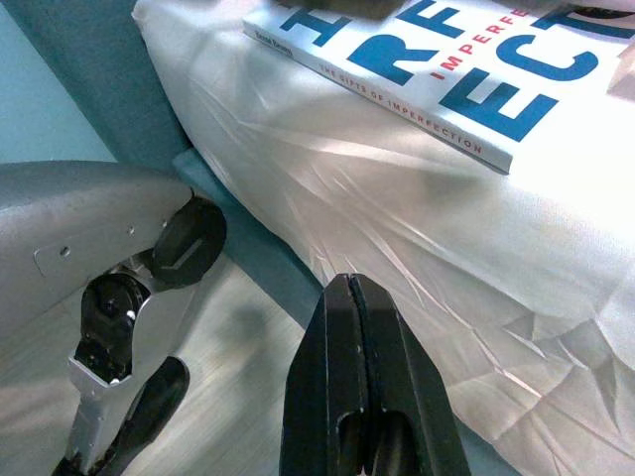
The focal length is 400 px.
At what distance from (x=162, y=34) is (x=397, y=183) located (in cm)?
27.8

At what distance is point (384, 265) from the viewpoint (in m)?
0.25

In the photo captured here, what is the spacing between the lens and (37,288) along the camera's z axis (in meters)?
0.26

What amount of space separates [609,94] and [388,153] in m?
0.09

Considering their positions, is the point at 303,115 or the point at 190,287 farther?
the point at 190,287

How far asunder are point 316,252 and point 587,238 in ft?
0.67

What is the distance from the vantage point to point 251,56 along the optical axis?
0.26 meters

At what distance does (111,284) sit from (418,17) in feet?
1.23

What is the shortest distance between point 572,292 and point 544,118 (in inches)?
2.82

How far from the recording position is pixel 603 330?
158 mm

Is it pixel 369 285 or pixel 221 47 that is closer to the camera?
pixel 369 285

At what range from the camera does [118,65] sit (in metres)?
0.41

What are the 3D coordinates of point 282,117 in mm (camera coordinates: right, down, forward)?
(-21, -74, 259)

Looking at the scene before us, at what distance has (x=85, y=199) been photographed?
0.892ft

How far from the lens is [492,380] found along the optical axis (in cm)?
22.9

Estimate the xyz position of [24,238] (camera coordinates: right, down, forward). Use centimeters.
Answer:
(-17.5, 0.4, 24.0)

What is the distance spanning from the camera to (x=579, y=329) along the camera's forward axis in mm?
166

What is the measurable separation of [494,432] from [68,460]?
0.55 metres

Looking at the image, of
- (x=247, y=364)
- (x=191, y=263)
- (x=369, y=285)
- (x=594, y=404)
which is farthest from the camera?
(x=247, y=364)

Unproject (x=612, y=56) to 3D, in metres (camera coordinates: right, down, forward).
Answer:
(0.127, -0.075, 0.170)

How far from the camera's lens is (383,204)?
0.22m

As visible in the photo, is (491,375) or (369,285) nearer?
(369,285)

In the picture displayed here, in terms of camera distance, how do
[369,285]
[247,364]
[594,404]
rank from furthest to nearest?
[247,364]
[594,404]
[369,285]
